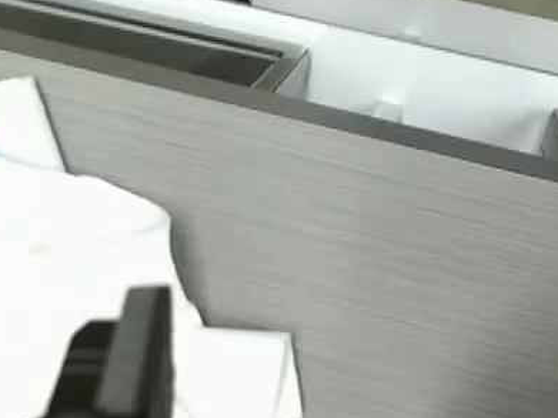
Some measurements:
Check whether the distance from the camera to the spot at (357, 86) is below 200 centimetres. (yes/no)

Yes.

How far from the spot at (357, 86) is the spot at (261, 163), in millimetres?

429 millimetres.

